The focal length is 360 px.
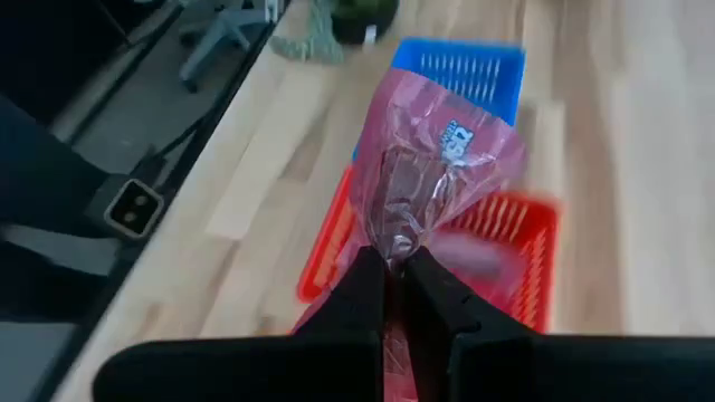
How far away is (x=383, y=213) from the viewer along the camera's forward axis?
10.2 cm

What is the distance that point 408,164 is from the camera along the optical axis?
10.9 cm

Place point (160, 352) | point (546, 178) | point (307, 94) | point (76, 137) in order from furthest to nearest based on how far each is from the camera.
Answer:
point (76, 137)
point (307, 94)
point (546, 178)
point (160, 352)

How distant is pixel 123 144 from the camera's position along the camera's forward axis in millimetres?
1686

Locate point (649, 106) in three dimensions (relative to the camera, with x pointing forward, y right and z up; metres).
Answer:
(0.338, 0.268, 0.090)

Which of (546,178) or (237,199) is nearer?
(546,178)

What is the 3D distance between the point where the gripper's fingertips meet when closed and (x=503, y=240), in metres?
0.196

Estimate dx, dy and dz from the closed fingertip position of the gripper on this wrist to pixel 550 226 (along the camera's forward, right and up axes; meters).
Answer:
(0.127, 0.110, 0.003)

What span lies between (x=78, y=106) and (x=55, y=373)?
2.127 metres

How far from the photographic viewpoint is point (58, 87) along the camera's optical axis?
180.1 centimetres

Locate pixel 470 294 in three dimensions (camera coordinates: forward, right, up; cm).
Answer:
(7.5, 2.2, -1.9)

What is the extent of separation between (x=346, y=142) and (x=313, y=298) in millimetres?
182

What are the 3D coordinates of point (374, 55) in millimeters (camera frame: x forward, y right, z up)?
(433, 12, 176)

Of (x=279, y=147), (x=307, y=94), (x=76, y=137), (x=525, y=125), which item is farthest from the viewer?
(x=76, y=137)

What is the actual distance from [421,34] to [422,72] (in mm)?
104

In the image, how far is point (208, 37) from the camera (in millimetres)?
1832

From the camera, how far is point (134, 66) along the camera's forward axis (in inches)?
78.78

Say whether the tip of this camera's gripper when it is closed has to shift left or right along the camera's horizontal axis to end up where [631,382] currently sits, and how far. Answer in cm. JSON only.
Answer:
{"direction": "right", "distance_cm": 1.6}

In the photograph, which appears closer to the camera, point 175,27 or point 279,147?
point 279,147

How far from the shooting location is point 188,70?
1.790 metres

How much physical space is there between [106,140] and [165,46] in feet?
2.252

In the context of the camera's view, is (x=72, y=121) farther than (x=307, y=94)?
Yes

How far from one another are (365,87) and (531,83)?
17.5cm

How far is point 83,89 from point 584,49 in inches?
92.34

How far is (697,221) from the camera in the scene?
278 millimetres

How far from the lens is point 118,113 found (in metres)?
1.809

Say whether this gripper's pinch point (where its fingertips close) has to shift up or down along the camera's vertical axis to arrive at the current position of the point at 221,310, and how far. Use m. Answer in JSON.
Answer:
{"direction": "down", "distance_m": 0.072}
